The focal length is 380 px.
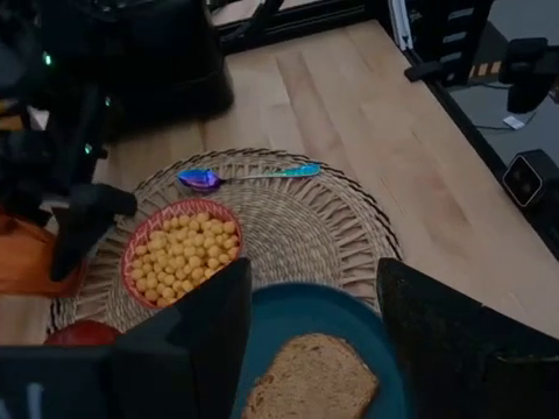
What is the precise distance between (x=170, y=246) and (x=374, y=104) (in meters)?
0.35

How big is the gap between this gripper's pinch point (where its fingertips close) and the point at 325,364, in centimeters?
24.0

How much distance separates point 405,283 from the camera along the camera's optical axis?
0.09 meters

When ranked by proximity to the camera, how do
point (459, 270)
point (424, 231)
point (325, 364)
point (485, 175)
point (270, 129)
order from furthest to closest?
point (270, 129), point (485, 175), point (424, 231), point (459, 270), point (325, 364)

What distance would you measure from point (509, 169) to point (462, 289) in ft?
0.48

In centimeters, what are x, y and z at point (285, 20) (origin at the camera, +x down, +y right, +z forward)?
(-33.9, 1.2, 67.5)

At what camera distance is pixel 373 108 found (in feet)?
1.75

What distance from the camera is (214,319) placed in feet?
0.23

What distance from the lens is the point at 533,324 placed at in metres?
0.33

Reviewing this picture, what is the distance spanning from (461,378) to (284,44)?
2.219 ft

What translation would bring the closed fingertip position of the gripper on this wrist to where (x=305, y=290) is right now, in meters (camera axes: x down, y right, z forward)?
(0.057, 0.013, 0.250)

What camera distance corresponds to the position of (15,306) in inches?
16.69

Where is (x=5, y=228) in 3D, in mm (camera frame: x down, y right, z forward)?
(17, -243, 335)

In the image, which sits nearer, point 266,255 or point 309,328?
point 309,328

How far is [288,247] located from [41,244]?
0.24 meters

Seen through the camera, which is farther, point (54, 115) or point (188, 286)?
point (54, 115)

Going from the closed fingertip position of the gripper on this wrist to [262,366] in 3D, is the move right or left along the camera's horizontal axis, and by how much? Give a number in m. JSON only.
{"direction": "left", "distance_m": 0.027}

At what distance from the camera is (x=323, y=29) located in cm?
67.1

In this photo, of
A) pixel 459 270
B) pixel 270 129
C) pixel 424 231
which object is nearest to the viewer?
pixel 459 270

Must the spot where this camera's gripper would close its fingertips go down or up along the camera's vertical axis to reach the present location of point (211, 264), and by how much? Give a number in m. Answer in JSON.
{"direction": "down", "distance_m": 0.031}

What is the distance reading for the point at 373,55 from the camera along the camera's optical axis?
60.9 cm

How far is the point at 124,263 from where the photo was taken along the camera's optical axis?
36.4cm

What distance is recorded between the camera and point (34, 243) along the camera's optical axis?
355 mm

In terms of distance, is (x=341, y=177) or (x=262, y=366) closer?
(x=262, y=366)

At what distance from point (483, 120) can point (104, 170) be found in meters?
1.66

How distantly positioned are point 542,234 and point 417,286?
0.38m

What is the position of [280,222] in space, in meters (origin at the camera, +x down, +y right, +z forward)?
(0.015, 0.001, 0.434)
